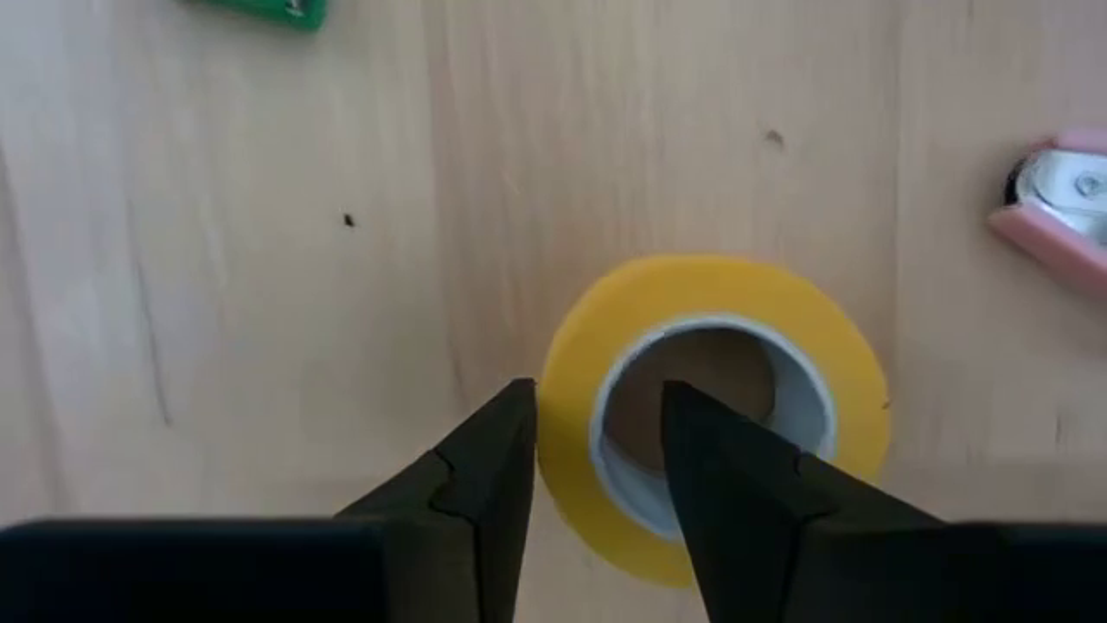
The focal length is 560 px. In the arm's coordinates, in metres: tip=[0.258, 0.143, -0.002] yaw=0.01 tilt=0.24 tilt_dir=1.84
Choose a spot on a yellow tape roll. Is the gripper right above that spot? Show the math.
Yellow tape roll: pixel (799, 326)
Going straight down, the gripper lands at: (604, 407)
Offset right in the picture ≈ 0.033 m
Offset up in the picture ≈ 0.019 m
Picture right, in the arm's axes = (cos(yaw), sin(yaw)) = (cos(0.01), sin(0.01)) = (1.000, 0.010)
Picture up, in the arm's axes = (-sin(yaw), cos(yaw)) = (-0.010, 1.000)
Move = offset right × picture right + offset up × picture up = 0.033 × (1.000, 0.010) + 0.019 × (-0.010, 1.000) = (0.033, 0.019) m
Target = tip + move = (0.258, 0.143) + (0.033, 0.019) = (0.291, 0.162) m
Length of the move = √(0.033² + 0.019²) = 0.038 m
Lined up (within 0.02 m)? 0.038 ≥ 0.02, so no
